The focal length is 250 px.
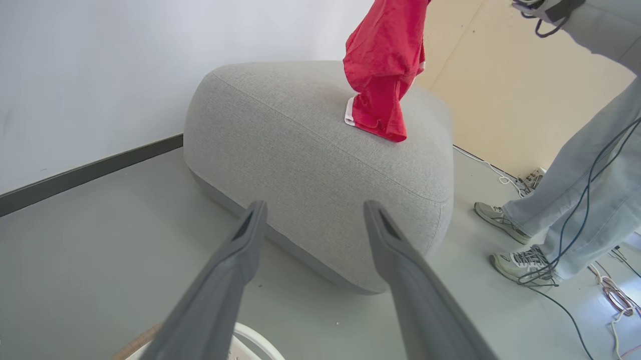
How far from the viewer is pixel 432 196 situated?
0.384 meters

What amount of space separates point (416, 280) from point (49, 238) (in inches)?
25.32

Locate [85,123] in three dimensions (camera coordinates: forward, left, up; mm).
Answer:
(482, 483, 102)

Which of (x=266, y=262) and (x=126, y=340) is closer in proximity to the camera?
(x=126, y=340)

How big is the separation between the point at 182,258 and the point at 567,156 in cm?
123.8

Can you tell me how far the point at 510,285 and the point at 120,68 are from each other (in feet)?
4.003

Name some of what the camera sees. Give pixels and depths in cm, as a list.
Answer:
- grey seat (311, 140): 40.0 cm

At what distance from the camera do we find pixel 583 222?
726 mm

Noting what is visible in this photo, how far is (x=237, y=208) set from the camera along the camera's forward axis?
0.532 metres

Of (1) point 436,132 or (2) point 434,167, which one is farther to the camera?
(1) point 436,132

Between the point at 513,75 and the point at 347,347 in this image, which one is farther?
the point at 513,75

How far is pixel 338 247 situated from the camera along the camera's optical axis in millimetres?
435

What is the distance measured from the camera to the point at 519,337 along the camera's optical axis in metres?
0.628

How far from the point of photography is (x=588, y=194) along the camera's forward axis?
74.4 cm

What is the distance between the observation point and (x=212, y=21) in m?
0.600

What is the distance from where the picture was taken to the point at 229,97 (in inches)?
17.05

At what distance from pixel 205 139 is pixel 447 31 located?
162.5 cm

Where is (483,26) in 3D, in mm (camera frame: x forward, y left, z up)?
(1389, -948, 859)
